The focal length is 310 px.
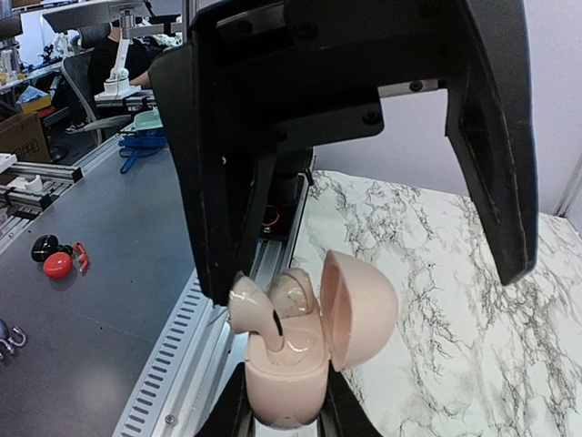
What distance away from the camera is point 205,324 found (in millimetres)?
352

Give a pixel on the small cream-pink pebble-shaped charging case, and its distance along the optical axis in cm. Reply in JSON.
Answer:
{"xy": [286, 373], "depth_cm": 6.3}

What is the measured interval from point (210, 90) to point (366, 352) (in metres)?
0.08

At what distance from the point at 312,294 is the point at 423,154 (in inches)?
26.60

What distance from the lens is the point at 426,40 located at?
0.281 feet

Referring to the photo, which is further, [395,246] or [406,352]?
[395,246]

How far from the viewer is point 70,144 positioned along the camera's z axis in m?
2.62

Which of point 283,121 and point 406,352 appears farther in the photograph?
point 406,352

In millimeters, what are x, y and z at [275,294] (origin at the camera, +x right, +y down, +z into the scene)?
(-2, 23, 90)

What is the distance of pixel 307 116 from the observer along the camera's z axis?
0.384 ft

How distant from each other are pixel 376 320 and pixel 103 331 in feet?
1.22

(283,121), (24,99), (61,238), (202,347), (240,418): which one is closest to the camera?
(240,418)

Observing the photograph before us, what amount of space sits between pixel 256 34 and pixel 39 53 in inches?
163.63

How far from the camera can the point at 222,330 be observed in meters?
0.35

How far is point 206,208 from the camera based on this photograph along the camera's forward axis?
7.7 cm

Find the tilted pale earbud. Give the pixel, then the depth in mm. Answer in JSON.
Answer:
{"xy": [246, 305], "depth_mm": 77}

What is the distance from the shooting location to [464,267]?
0.45 m

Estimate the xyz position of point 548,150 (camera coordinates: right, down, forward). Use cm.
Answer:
(67.2, -16.5, 58.1)

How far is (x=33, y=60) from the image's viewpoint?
2477 mm
